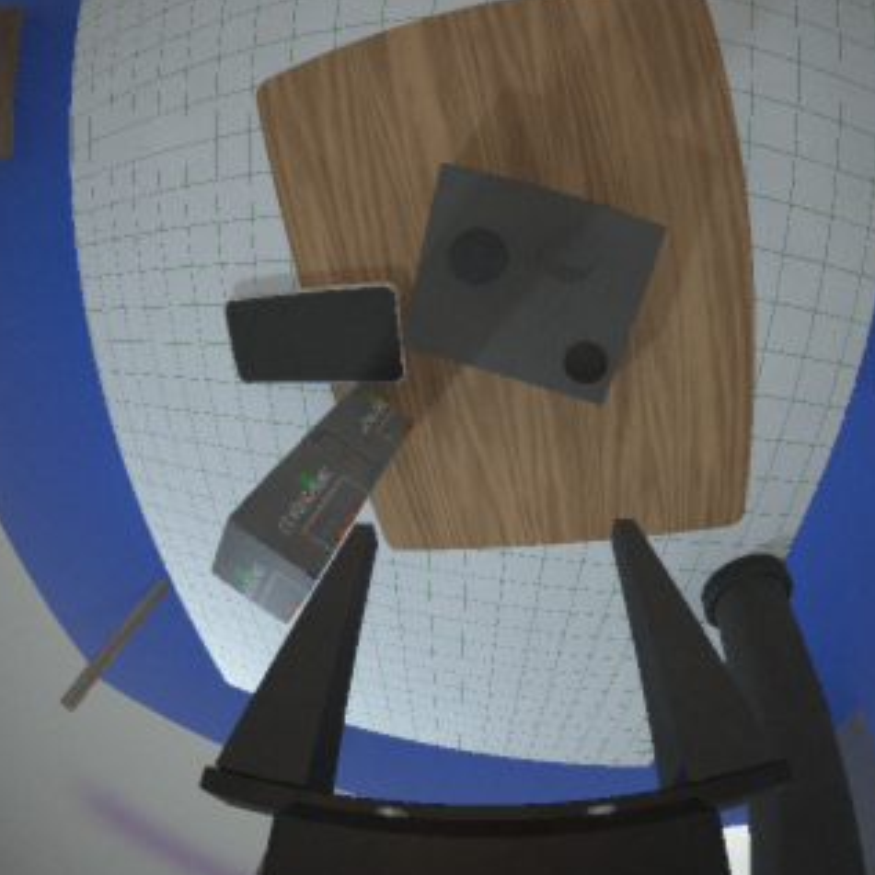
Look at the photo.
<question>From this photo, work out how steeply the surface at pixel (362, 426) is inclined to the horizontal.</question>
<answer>about 90°</answer>
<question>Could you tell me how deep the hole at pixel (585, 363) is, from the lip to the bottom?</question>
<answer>about 1.4 cm</answer>
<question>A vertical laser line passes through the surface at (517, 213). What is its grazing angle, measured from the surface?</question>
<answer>about 90°</answer>
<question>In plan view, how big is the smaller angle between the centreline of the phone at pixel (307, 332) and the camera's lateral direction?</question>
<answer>about 5°</answer>
